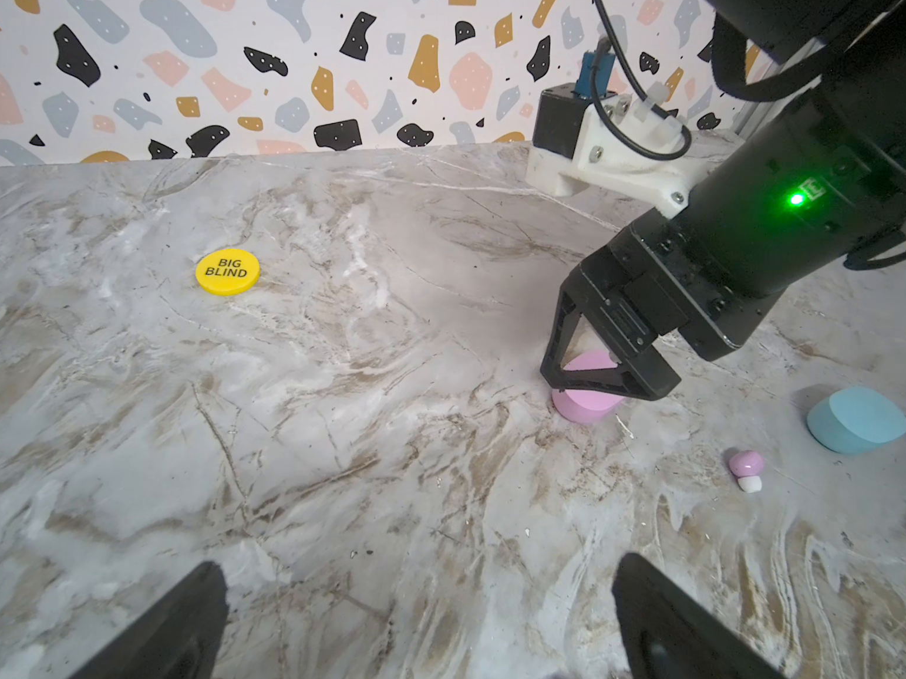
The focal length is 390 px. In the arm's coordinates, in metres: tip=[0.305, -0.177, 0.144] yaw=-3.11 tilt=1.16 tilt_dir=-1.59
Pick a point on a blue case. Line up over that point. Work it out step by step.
Blue case: at (855, 418)
Spot straight below the gripper: (386, 652)
Gap right in the image ≈ 0.331 m
Gap up in the image ≈ 0.125 m
Image right, in the arm's axes = (cos(yaw), sin(yaw)) = (cos(-3.11), sin(-3.11)) = (-1.000, -0.032)
Image up, in the arm's axes = (-sin(yaw), cos(yaw)) = (0.032, -1.000)
Move = gap right · image right + gap up · image up = 0.331 · (-1.000, -0.032) + 0.125 · (0.032, -1.000) = (-0.327, -0.136) m
Goal = tip + move = (0.305, -0.177) + (-0.327, -0.136) = (-0.022, -0.313) m
Distance to move = √((-0.327)² + (-0.136)²) = 0.354 m
Lined up before moving (within 0.02 m)? 0.354 ≥ 0.02, so no
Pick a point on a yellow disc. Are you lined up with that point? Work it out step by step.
Yellow disc: at (227, 272)
Spot straight below the gripper: (386, 652)
Gap right in the image ≈ -0.144 m
Gap up in the image ≈ 0.246 m
Image right, in the arm's axes = (cos(yaw), sin(yaw)) = (cos(-3.11), sin(-3.11)) = (-1.000, -0.032)
Image up, in the arm's axes = (-sin(yaw), cos(yaw)) = (0.032, -1.000)
Move = gap right · image right + gap up · image up = -0.144 · (-1.000, -0.032) + 0.246 · (0.032, -1.000) = (0.152, -0.241) m
Goal = tip + move = (0.305, -0.177) + (0.152, -0.241) = (0.457, -0.418) m
Distance to move = √(0.152² + (-0.241)²) = 0.285 m
Lined up (within 0.02 m)? 0.285 ≥ 0.02, so no
